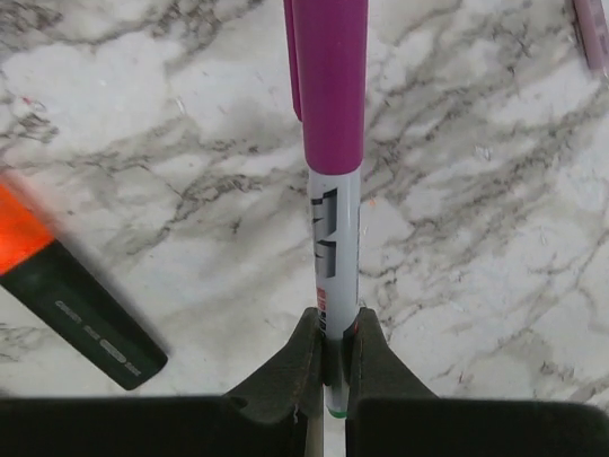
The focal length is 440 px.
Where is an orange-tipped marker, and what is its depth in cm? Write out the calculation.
Pixel: (68, 301)
Opposite edges: (38, 316), (87, 270)
Size in pixels = √((87 − 38)² + (316 − 270)²) = 67 px
Actual size ≈ 2.6 cm
Depth = focal length × actual size ÷ size in pixels = 440 × 2.6 ÷ 67 = 17.1 cm
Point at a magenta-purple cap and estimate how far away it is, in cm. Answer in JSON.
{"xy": [329, 76], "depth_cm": 6.8}
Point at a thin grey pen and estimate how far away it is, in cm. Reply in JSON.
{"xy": [335, 245], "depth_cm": 9.3}
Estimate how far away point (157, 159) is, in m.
0.19
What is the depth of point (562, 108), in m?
0.24
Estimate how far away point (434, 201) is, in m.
0.23
